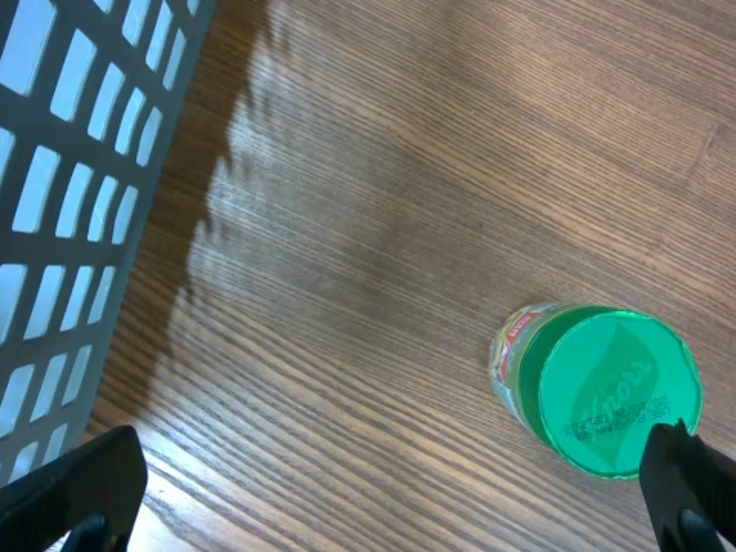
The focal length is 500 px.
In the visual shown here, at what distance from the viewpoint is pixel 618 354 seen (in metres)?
0.19

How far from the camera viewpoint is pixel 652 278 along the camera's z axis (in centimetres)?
27.1

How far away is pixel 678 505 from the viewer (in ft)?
0.26

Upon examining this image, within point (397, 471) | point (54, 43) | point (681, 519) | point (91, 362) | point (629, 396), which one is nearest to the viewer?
point (681, 519)

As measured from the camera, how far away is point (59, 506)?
7.4 centimetres

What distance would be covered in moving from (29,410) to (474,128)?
24.4 centimetres

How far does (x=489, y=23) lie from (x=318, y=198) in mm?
139

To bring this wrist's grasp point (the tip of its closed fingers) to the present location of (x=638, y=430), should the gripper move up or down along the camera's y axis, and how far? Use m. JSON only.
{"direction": "down", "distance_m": 0.026}

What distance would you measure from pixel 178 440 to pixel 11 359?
4.82 inches

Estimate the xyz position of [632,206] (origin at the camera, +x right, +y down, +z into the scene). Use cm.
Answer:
(15.0, -4.0, 27.2)

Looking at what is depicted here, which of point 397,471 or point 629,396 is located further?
point 397,471

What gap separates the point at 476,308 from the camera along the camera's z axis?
10.72 inches

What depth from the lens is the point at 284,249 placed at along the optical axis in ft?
0.90

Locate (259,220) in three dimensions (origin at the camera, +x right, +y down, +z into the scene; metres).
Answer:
(-0.059, -0.031, 0.276)

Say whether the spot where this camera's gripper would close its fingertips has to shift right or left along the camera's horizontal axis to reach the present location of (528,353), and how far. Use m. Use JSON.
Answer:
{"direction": "right", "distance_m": 0.062}

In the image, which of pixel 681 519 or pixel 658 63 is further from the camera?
pixel 658 63

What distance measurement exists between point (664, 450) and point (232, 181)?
0.803 ft

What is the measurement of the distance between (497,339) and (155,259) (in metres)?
0.19

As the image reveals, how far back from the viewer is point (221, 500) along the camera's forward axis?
0.27 metres

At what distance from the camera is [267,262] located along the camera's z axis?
27.5 cm

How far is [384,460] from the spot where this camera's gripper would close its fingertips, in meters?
0.19

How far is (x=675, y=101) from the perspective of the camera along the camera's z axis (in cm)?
27.4

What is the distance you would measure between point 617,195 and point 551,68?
0.266 feet

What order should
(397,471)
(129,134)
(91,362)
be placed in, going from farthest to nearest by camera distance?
(397,471)
(91,362)
(129,134)

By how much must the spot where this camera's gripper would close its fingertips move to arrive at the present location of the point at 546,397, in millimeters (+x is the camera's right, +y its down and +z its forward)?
(64, 13, 92)

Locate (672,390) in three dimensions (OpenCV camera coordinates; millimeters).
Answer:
(118, 44, 186)

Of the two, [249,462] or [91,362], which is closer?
[91,362]
